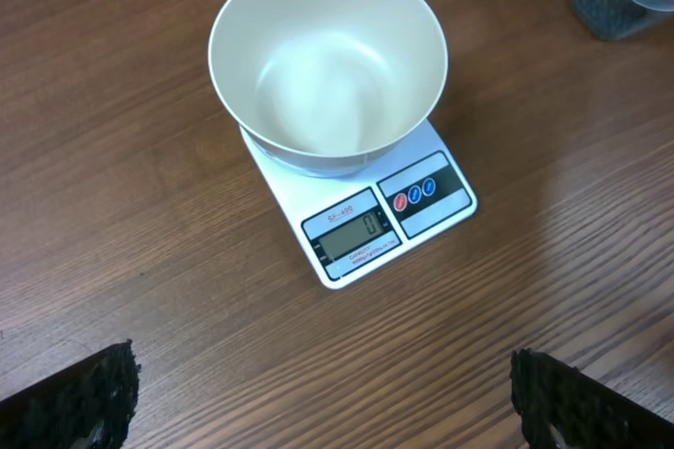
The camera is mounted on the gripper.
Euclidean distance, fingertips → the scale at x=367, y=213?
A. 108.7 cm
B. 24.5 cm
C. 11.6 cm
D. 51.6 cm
B
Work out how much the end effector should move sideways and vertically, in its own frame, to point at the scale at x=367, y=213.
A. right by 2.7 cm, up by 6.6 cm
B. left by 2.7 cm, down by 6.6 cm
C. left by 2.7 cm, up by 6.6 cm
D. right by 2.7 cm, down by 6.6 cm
D
